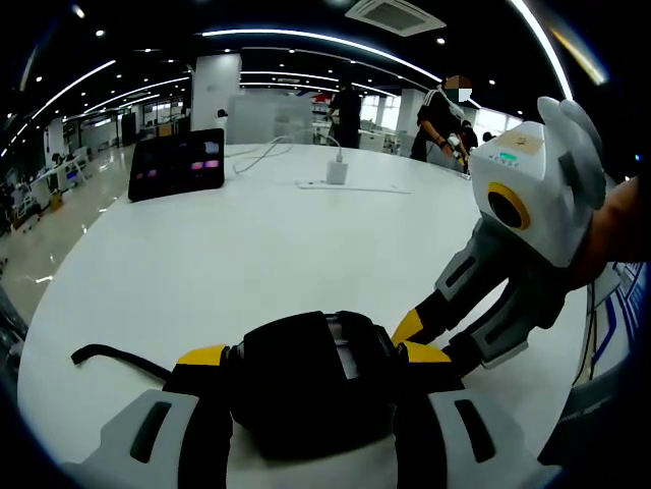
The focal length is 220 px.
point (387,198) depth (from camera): 0.48 meters
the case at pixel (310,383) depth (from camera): 0.07 meters
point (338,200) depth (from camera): 0.42 meters
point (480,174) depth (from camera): 0.08 meters
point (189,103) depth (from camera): 3.15 meters
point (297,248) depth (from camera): 0.27 meters
